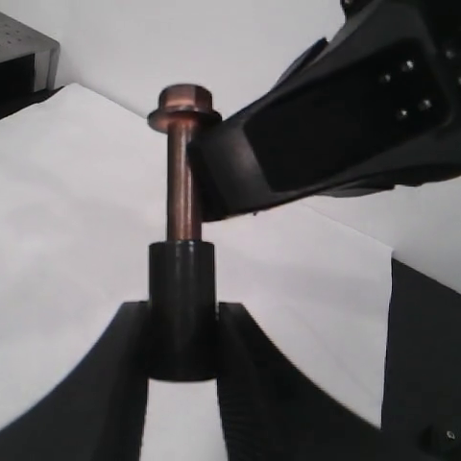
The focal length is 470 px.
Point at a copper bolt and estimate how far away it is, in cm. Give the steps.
Position in the image: (185, 110)
Edge pixels: (184, 84), (184, 239)
Size in pixels = 239 - 84 = 155 px
True size ≈ 4.2 cm
Distance from the camera = focal length * true size / size in pixels = 470 * 4.2 / 155 = 12.7 cm
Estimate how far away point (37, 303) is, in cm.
45.1
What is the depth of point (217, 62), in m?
0.682
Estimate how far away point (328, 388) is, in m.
0.474
